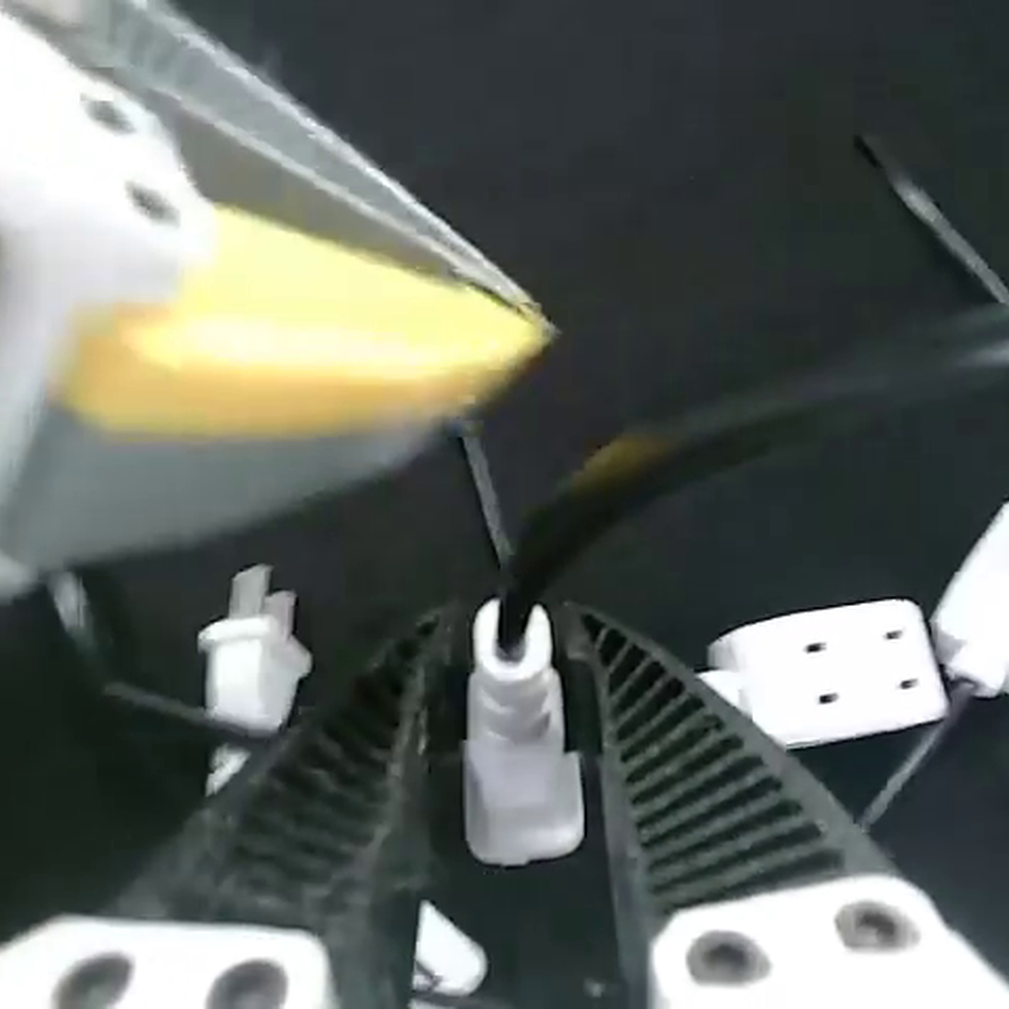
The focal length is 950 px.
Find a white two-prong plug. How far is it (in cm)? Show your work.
Pixel: (522, 770)
Edge pixels: (467, 732), (564, 732)
Size in the image = 564 − 467 = 97 px
True size ≈ 1.2 cm
Distance from the camera = focal length × true size ÷ size in the image = 950 × 1.2 ÷ 97 = 11.8 cm
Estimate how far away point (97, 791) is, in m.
0.191
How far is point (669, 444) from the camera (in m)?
0.071
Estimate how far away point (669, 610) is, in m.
0.236
